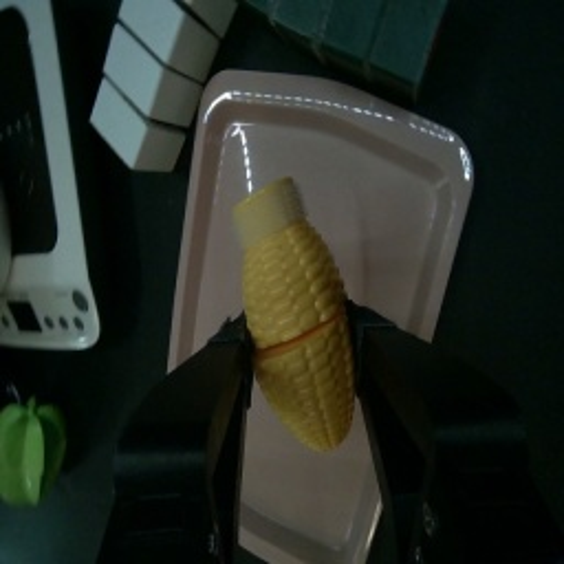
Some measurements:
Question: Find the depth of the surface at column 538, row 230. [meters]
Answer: 0.159

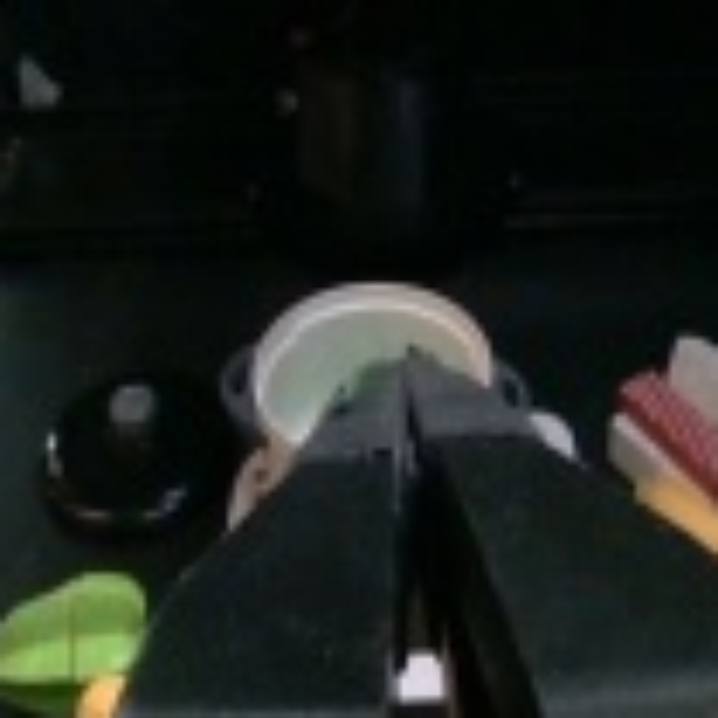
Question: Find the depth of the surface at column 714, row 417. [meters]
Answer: 0.614

